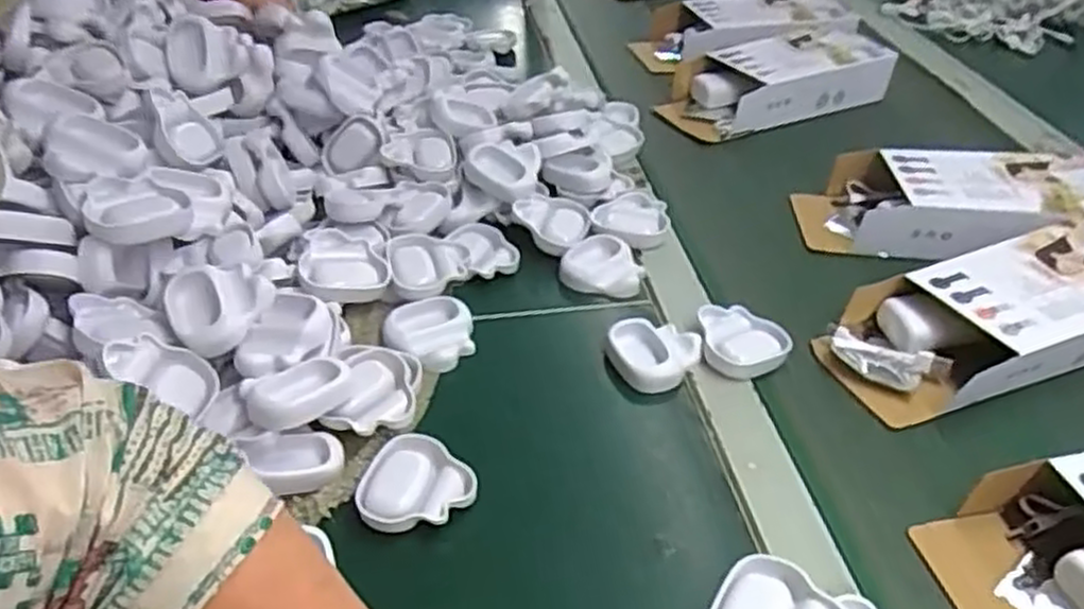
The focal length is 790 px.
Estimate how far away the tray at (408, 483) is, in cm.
46.5
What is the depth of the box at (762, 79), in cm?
86.1
